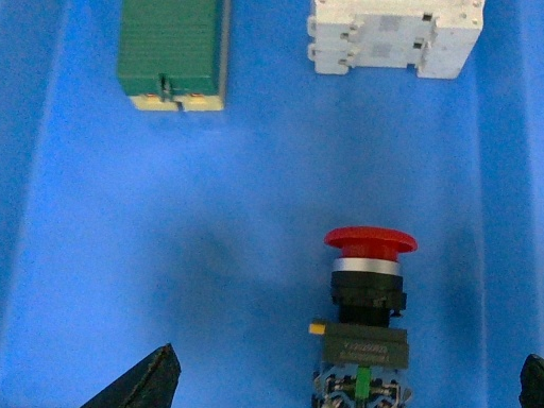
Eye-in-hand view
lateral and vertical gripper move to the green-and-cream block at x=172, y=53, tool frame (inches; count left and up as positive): (2.6, 2.2)
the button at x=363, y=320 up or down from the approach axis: down
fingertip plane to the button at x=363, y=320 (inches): 1.9
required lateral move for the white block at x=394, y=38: right
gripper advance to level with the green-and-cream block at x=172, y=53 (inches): 5.0
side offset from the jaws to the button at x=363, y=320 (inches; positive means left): -0.5
